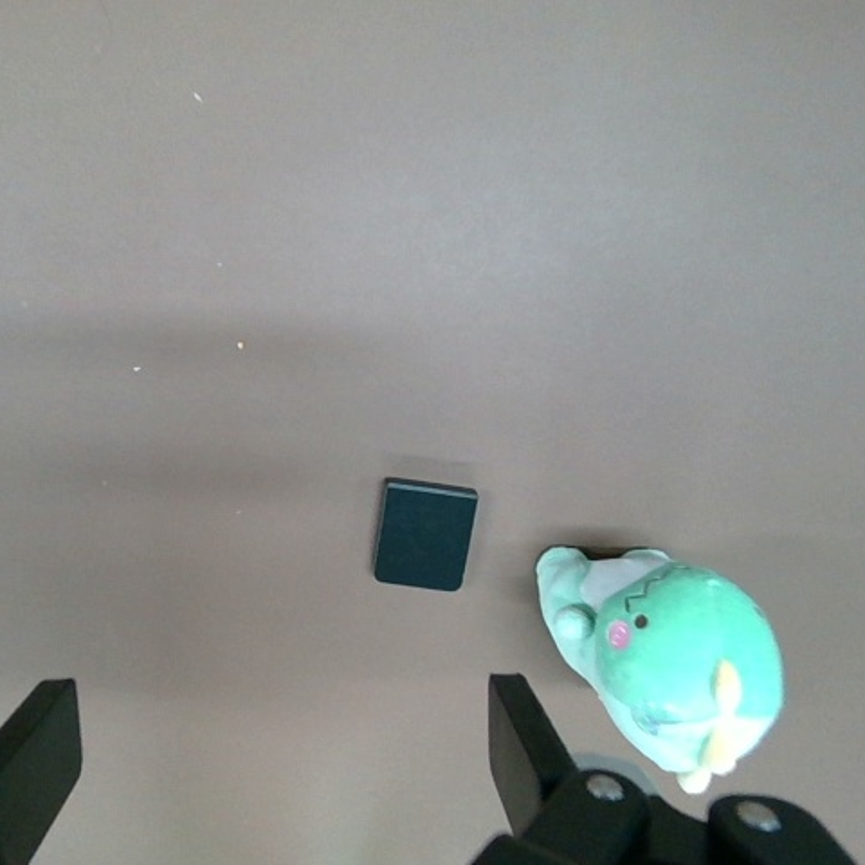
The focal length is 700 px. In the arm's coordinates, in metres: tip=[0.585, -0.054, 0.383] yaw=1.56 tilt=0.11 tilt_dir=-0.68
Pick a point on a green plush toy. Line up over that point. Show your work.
Green plush toy: pixel (673, 644)
Going straight down, the gripper lands at: (346, 412)
Error right in the picture: about 0.190 m
Error up in the picture: about -0.104 m
Picture right, in the arm's axes = (cos(yaw), sin(yaw)) = (cos(1.56), sin(1.56)) = (0.011, 1.000)
Picture up, in the arm's axes = (-sin(yaw), cos(yaw)) = (-1.000, 0.011)
Move = error right * picture right + error up * picture up = 0.190 * (0.011, 1.000) + (-0.104) * (-1.000, 0.011) = (0.106, 0.189) m
Target = tip + move = (0.585, -0.054) + (0.106, 0.189) = (0.691, 0.135) m
Distance to move = sqrt(0.106^2 + 0.189^2) = 0.217 m
Lined up to begin with (within 0.02 m)? 0.217 >= 0.02, so no
